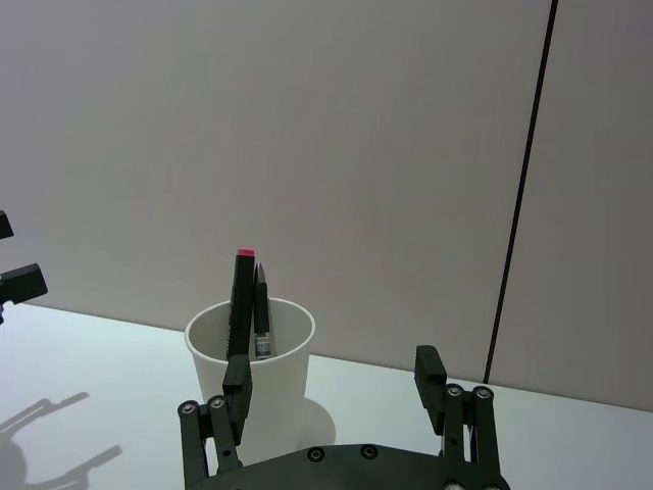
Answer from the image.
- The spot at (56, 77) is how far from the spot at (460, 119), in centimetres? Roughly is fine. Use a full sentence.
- The distance from the spot at (460, 119) to the spot at (56, 77) is 40 centimetres.
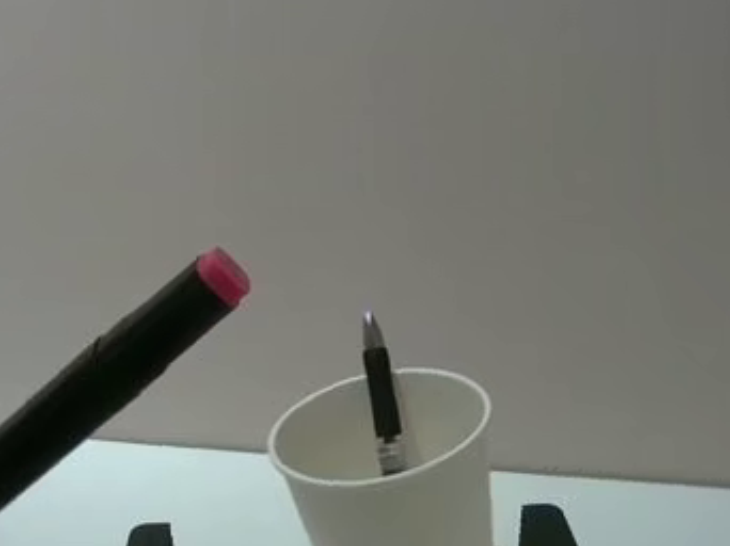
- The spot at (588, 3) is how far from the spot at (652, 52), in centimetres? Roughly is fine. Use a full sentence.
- The distance from the spot at (652, 52) to the spot at (588, 3) is 3 centimetres.
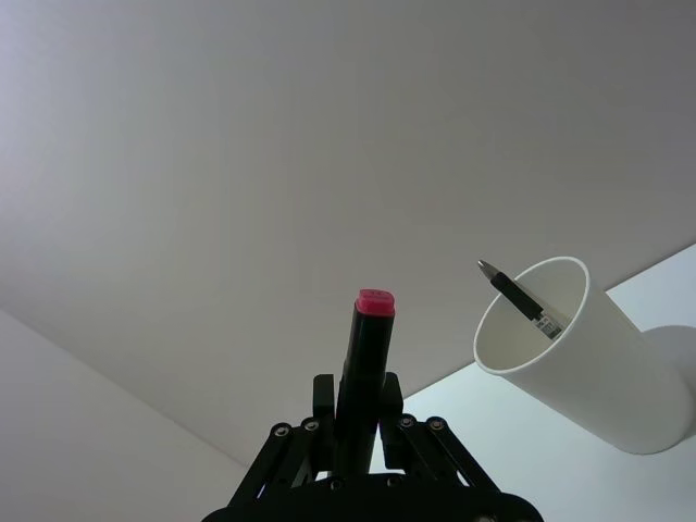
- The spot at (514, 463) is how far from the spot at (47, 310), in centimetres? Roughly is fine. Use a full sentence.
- The distance from the spot at (47, 310) to the spot at (514, 463) is 77 centimetres.
